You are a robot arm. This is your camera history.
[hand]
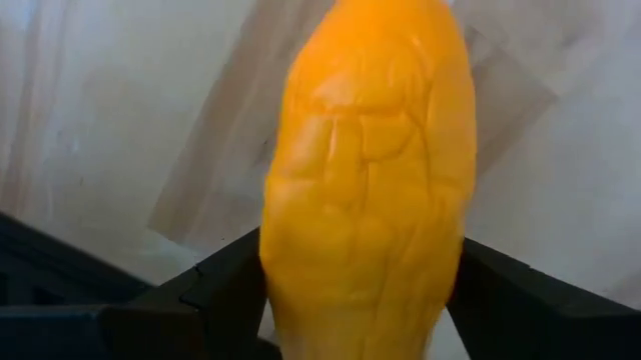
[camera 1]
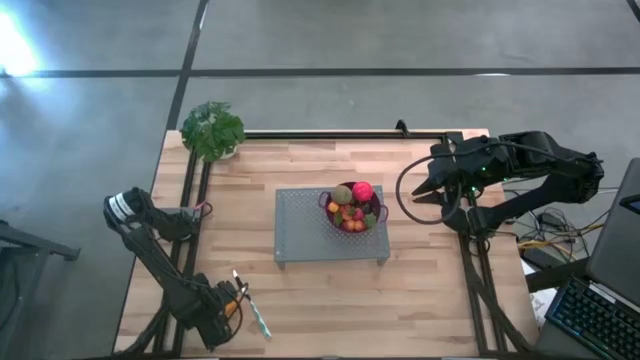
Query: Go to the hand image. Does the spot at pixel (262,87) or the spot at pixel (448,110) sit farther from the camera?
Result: Looks like the spot at pixel (262,87).
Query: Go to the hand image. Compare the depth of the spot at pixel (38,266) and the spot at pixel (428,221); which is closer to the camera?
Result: I'd say the spot at pixel (428,221).
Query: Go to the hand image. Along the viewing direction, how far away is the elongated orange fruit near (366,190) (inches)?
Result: Close to 2.6 in.
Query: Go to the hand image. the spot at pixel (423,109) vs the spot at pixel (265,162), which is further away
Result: The spot at pixel (265,162) is farther.
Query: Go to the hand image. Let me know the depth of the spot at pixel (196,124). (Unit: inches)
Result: It's roughly 4.4 in from the lens.
